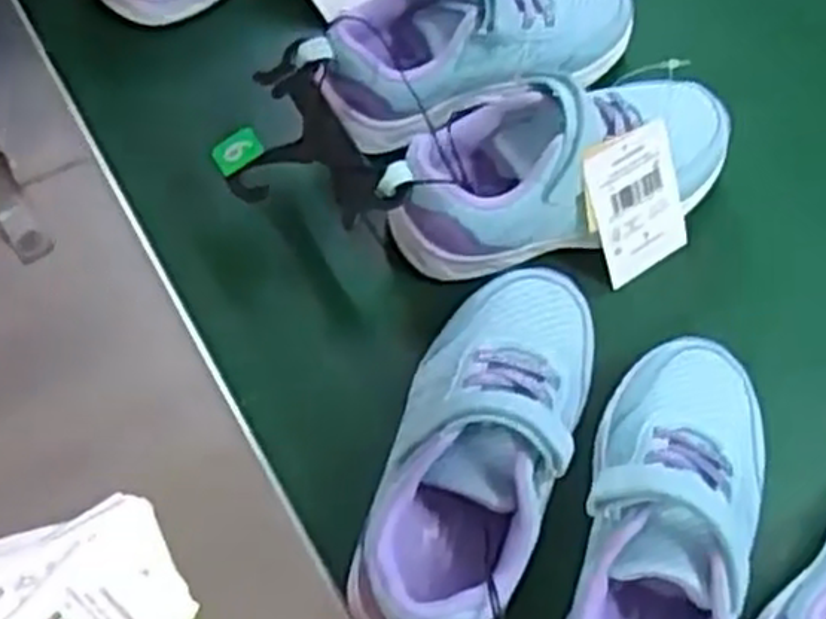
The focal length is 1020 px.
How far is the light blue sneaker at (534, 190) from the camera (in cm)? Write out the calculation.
Edges: (387, 210), (730, 121)
Physical size across the view ≈ 17.3 cm
Size in the image = √((730 − 387)² + (210 − 121)²) = 354 px
Distance = focal length × physical size / size in the image = 1020 × 17.3 / 354 = 49.8 cm
